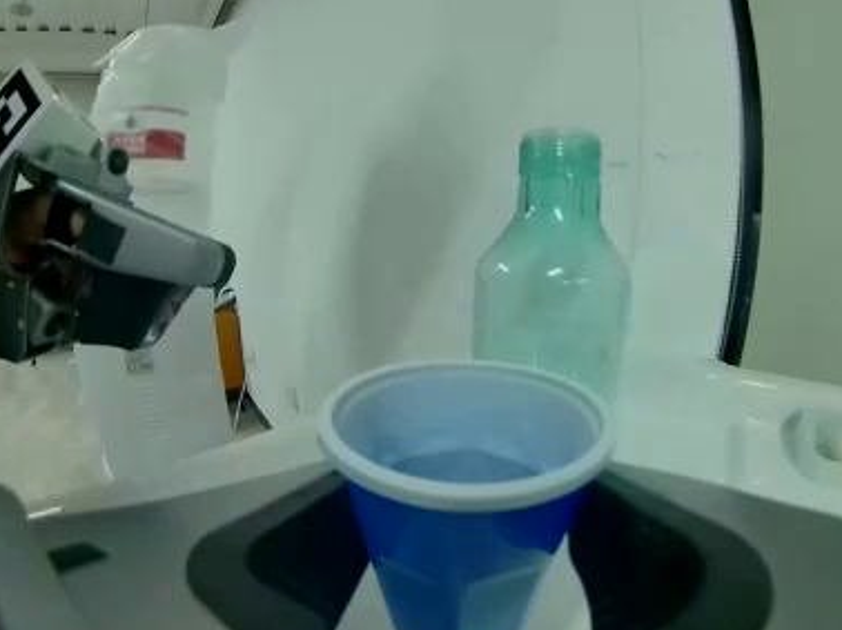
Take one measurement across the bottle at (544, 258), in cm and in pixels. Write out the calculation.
Physical span ≈ 11.2 cm
Edges: (485, 249), (628, 272)
Apparent span = sqrt((628 - 485)^2 + (272 - 249)^2) = 145 px
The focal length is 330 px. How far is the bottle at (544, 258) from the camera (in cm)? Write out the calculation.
Depth = focal length * physical span / apparent span = 330 * 11.2 / 145 = 25.5 cm
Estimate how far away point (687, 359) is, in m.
0.292
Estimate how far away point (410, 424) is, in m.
0.104
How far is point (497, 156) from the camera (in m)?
0.423
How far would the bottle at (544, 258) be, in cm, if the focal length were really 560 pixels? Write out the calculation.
Depth = focal length * physical span / apparent span = 560 * 11.2 / 145 = 43.3 cm
